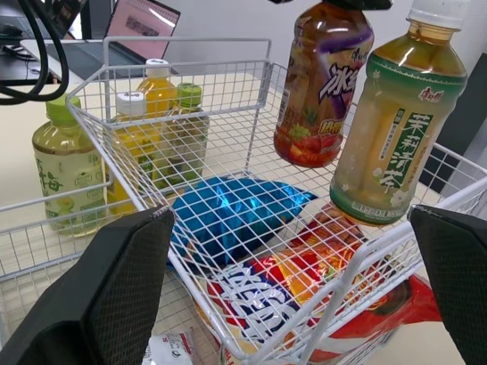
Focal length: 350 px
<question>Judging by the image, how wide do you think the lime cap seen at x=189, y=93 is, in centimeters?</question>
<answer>2.8 cm</answer>
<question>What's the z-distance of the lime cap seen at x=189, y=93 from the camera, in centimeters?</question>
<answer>38.8 cm</answer>
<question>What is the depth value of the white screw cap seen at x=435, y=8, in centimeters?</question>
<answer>18.4 cm</answer>
